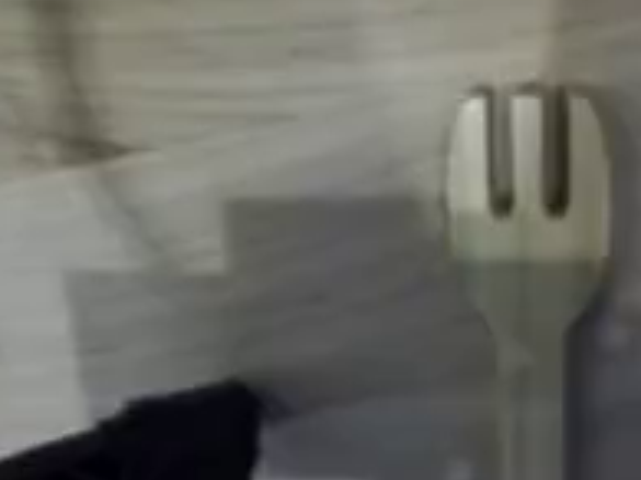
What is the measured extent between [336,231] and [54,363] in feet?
0.184

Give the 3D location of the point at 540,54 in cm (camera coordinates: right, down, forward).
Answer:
(3.3, -2.8, 18.0)

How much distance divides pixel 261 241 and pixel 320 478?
0.152ft

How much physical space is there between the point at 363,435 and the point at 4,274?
6.5 centimetres

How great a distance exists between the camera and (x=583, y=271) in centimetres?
18.7

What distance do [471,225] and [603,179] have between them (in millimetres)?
22

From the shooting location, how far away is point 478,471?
21.1 cm

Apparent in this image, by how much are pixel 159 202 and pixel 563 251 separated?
0.065 metres

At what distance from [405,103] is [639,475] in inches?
3.06

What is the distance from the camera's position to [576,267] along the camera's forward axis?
0.612 ft

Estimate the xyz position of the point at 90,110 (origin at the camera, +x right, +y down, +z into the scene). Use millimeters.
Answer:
(-35, -20, 197)

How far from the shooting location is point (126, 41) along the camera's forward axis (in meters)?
0.191

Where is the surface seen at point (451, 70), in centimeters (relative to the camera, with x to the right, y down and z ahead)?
(2.0, -2.6, 18.4)

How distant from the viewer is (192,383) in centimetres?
21.3

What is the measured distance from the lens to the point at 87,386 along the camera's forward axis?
8.53 inches

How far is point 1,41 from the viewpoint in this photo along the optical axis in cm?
19.5

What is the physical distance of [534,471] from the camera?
0.204 m

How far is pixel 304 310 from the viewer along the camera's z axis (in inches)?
8.03
